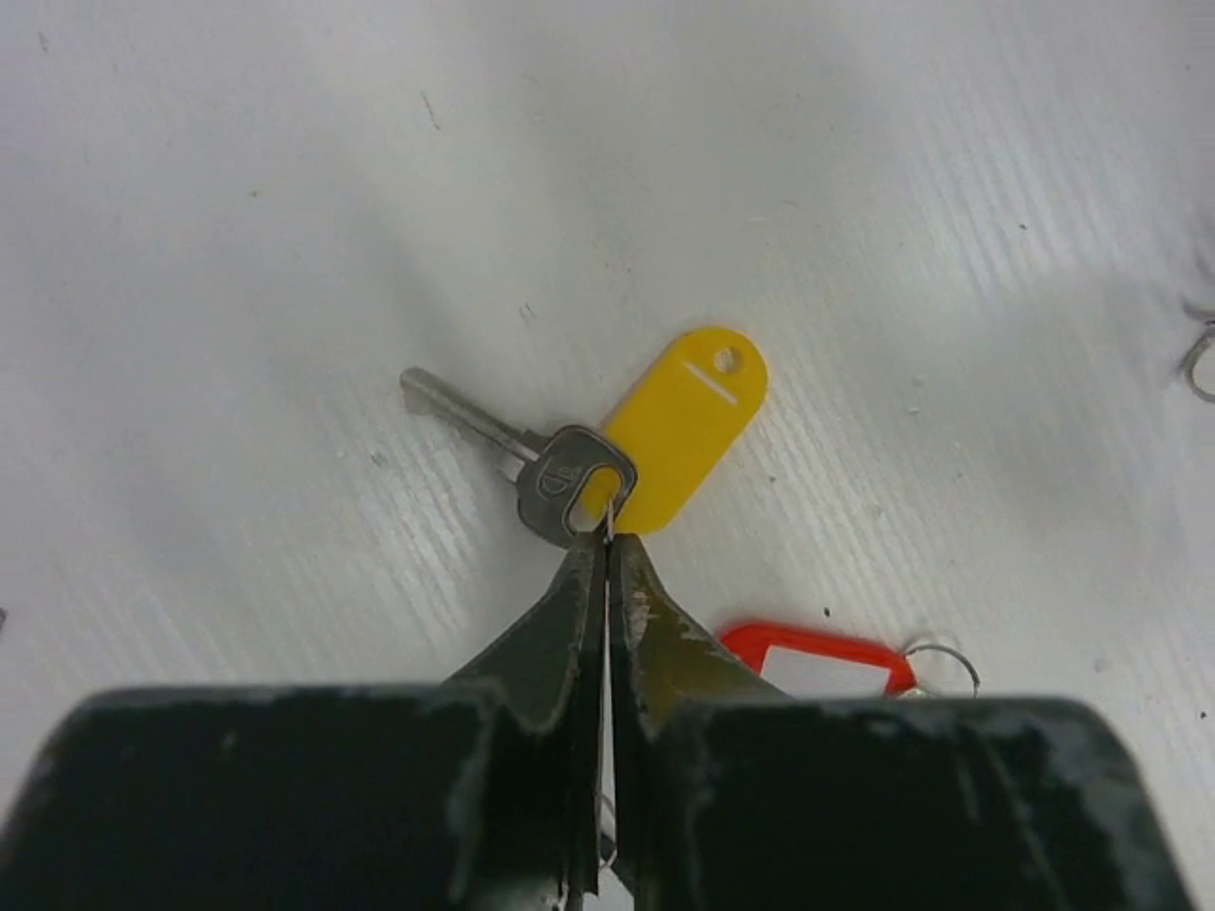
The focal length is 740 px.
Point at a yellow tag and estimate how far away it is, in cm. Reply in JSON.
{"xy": [703, 390], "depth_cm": 15.6}
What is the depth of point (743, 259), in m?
0.154
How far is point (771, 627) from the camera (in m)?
0.161
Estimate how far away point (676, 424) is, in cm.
15.6
